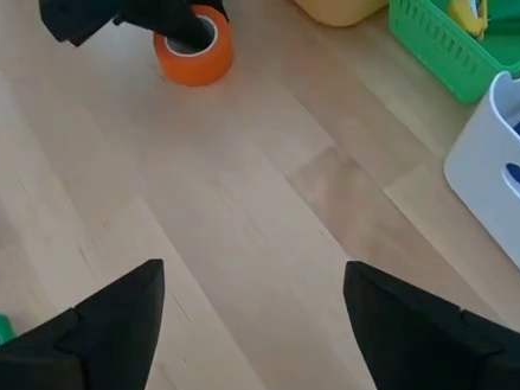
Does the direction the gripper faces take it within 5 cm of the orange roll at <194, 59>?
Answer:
No
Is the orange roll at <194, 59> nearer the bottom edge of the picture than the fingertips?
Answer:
No
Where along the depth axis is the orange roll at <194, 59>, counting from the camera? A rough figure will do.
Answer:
29 cm
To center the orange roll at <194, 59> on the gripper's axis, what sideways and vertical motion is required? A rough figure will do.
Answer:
3 cm to the left, 6 cm up
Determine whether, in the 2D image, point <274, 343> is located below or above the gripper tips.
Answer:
Below
